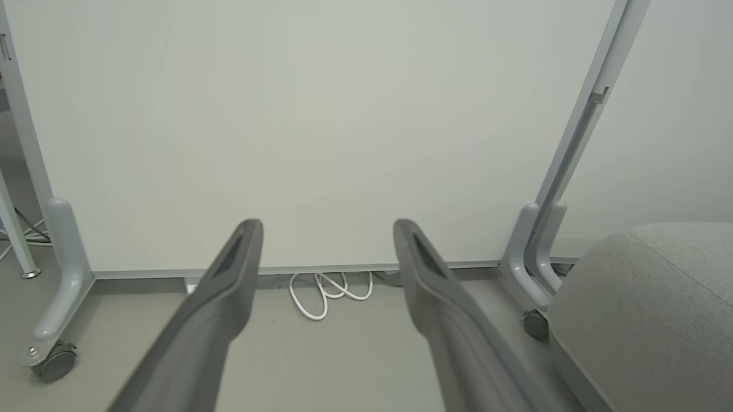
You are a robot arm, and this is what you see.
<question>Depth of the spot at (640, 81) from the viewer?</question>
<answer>72.0 cm</answer>
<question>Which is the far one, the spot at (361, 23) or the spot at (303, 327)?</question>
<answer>The spot at (303, 327)</answer>
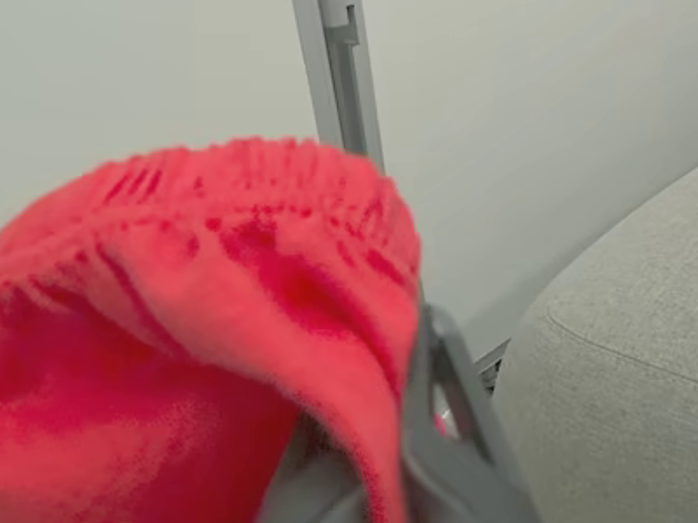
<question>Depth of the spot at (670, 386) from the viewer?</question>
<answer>47.2 cm</answer>
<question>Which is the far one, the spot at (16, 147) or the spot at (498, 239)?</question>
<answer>The spot at (498, 239)</answer>
